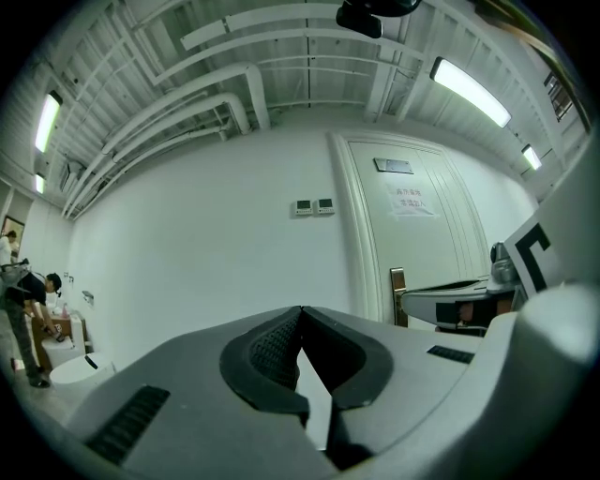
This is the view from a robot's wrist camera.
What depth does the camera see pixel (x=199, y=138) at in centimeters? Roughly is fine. 106 centimetres.
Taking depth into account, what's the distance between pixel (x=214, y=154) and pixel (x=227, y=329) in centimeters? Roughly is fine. 133 centimetres.
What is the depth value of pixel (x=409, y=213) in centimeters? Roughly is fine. 73 centimetres.
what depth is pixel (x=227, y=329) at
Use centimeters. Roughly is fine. 6 centimetres.
